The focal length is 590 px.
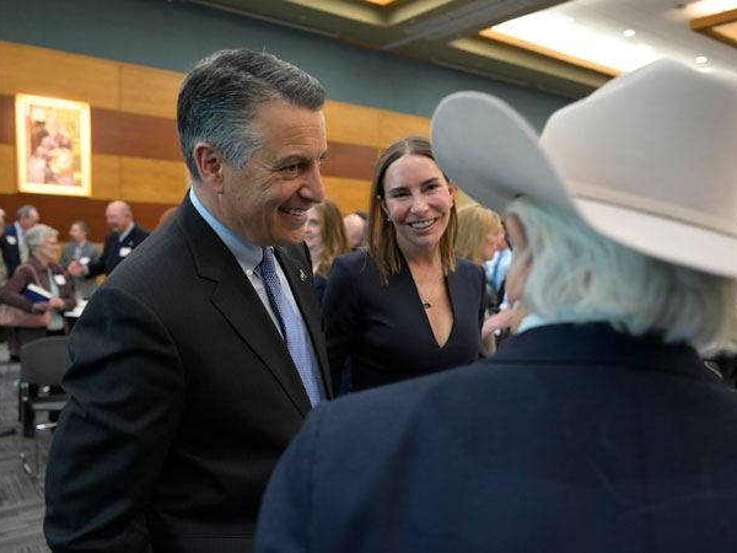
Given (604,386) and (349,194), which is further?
(349,194)

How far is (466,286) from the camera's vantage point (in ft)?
7.13

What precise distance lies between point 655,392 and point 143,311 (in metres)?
0.82

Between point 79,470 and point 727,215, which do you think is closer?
point 727,215

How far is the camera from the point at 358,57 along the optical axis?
9.62 metres

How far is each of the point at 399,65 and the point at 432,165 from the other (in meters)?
8.73

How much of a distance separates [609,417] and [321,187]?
0.94 metres

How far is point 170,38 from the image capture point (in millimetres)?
8116

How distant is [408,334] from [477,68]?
9786 millimetres

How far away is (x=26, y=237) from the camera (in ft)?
18.0

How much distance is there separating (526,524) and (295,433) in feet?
2.22

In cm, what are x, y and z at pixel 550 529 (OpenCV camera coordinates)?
(18, 25, 59)

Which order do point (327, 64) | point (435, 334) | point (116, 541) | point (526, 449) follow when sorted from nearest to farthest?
point (526, 449), point (116, 541), point (435, 334), point (327, 64)

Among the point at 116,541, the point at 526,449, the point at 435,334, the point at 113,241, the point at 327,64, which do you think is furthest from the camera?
the point at 327,64

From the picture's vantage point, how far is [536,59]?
10.3 m

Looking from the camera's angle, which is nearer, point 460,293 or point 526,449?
point 526,449

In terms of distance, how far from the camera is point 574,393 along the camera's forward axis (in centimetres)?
63

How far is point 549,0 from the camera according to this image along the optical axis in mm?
7387

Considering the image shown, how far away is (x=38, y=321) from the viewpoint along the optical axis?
16.4 feet

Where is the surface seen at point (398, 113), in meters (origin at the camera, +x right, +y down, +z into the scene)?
(0.53, -2.84, 10.31)

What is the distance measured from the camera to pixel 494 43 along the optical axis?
31.7ft

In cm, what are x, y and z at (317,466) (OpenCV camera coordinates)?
(-6, 21, 66)

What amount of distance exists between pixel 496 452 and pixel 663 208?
0.34 metres
